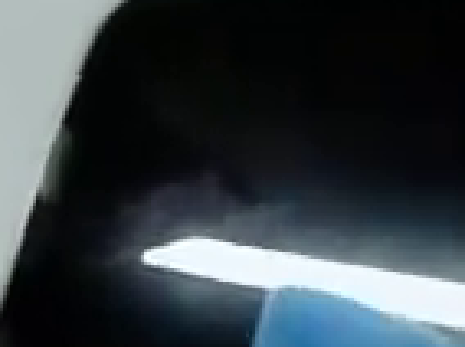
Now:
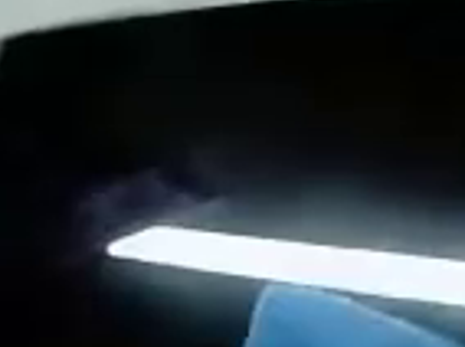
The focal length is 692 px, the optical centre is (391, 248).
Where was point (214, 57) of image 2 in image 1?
[375, 23]
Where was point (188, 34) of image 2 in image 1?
out of view
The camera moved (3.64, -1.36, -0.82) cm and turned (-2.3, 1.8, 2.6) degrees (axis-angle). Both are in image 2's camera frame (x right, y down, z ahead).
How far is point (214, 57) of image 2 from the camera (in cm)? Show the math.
In image 1: (375, 23)
Lens distortion: too large to triangulate
Estimated depth ≈ 18.2 cm
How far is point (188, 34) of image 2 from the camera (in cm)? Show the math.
In image 1: out of view, so can't triangulate
Estimated depth ≈ 18.8 cm
